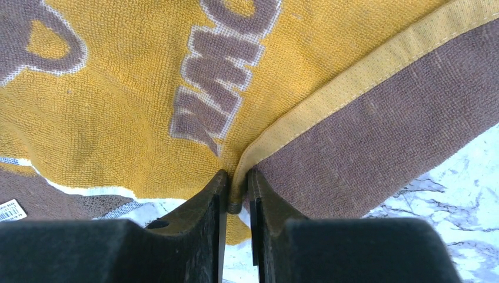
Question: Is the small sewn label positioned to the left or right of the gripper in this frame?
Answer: Left.

